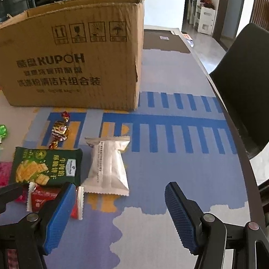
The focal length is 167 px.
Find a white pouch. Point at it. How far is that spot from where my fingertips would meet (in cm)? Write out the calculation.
Where the fingertips would meet: pixel (122, 185), depth ≈ 12.9 cm
White pouch: pixel (109, 164), depth ≈ 16.7 cm
Forward = object depth - fingertip depth = 16.7 - 12.9 = 3.8 cm
Right of the fingertips ≈ -1.3 cm
Down from the fingertips ≈ -1.1 cm
Straight-line distance = √(forward² + right² + down²) = √(3.8² + (-1.3)² + (-1.1)²) = 4.2 cm
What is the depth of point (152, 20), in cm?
106.9
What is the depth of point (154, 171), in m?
0.186
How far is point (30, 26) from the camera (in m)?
0.136
